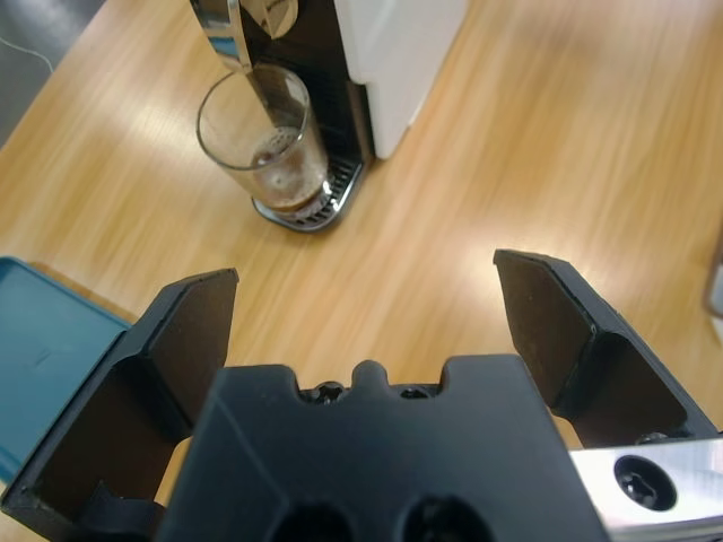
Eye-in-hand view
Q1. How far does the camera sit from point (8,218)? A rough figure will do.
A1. 340 millimeters

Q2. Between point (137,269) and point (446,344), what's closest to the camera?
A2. point (446,344)

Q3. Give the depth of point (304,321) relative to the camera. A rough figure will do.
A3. 284 millimeters

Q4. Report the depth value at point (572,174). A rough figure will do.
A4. 283 millimeters

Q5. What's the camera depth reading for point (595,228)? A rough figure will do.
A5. 272 millimeters

